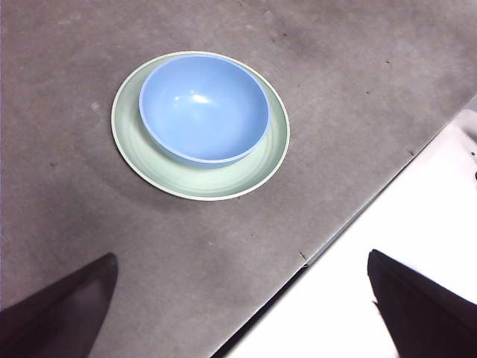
**Question:** From the wrist cam's point of view, where is the blue bowl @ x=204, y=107 relative to the gripper's aim, horizontally and vertically (mm)? No need to be exact.
**Answer:** Left by 49 mm and up by 9 mm

**Question:** For this image, determine the depth of the blue bowl. (Unit: mm) No need to be exact.
**Answer:** 412 mm

**Question:** How far must the jaws travel forward to reach the level of the green plate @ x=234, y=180 (mm)? No need to be exact.
**Answer:** 244 mm

